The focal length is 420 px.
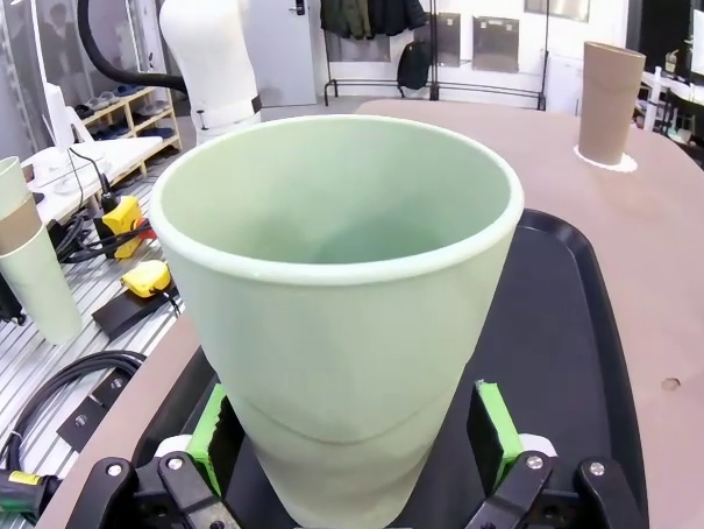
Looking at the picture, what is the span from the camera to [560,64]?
9.749 ft

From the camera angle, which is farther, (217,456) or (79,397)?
(79,397)

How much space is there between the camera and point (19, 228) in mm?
378

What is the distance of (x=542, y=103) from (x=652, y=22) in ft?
4.72

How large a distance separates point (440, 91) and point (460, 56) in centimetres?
38.2

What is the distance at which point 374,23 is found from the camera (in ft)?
10.40

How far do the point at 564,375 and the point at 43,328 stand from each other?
59.3 centimetres

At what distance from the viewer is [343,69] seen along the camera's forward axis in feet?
12.09

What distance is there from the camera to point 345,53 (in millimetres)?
3585

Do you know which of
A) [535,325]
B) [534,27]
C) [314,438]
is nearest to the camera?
[314,438]

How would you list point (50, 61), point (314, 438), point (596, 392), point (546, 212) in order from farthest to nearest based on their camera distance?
point (50, 61) > point (546, 212) > point (596, 392) > point (314, 438)

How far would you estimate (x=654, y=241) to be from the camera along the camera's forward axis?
0.34 meters

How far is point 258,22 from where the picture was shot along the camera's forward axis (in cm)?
343.9

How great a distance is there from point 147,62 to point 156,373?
4.20 meters

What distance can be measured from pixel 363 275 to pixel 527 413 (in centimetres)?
19.3

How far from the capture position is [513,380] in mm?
232

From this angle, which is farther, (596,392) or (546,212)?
(546,212)

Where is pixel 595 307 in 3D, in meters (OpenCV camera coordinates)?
(0.175, 0.030, 0.266)

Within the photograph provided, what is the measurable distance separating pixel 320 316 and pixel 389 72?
3974mm

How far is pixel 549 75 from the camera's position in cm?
305.2

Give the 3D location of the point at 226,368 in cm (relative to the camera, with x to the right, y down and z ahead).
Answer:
(-2.9, 2.4, 9.3)

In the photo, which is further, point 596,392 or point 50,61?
point 50,61

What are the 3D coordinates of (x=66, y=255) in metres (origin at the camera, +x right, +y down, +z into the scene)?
(-0.474, -0.017, 0.586)
